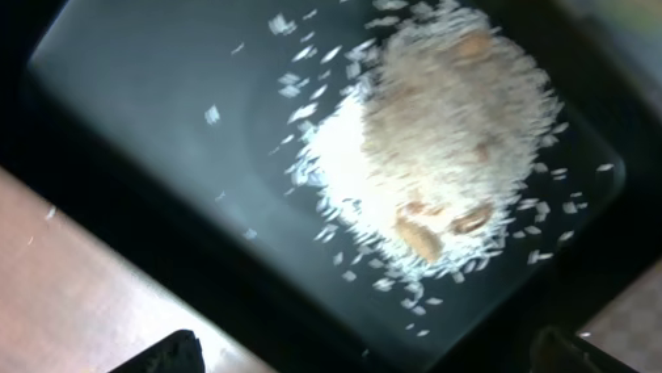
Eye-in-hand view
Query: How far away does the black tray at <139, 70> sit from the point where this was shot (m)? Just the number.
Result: 0.200
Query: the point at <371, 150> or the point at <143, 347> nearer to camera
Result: point at <371, 150>
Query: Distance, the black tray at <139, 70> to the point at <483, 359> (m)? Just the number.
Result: 0.214
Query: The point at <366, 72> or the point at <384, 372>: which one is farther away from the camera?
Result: point at <384, 372>
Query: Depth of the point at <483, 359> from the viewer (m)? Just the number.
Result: 0.207
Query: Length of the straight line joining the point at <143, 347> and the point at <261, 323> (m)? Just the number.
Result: 0.081
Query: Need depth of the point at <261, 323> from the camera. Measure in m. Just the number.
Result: 0.203
